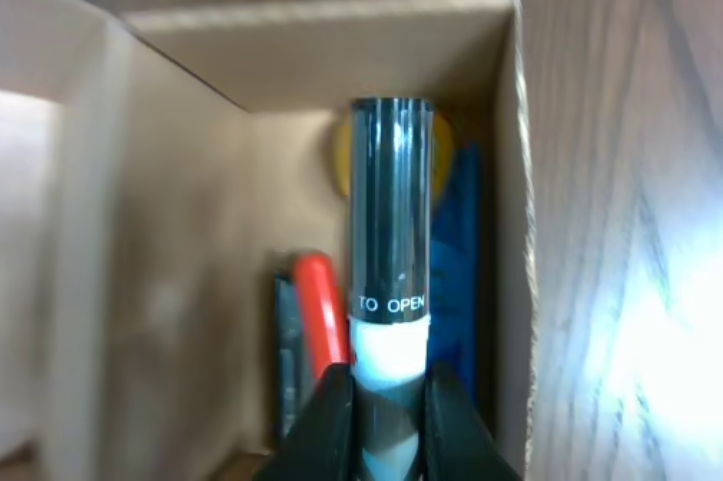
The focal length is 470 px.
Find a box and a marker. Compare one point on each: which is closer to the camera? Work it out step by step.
Box: at (201, 92), depth ≈ 20.6 cm
Marker: at (392, 120), depth ≈ 7.7 cm
Depths: 7.7 < 20.6
Answer: marker
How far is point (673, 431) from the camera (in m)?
0.214
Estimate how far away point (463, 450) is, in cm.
6.2
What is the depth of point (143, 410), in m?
0.172
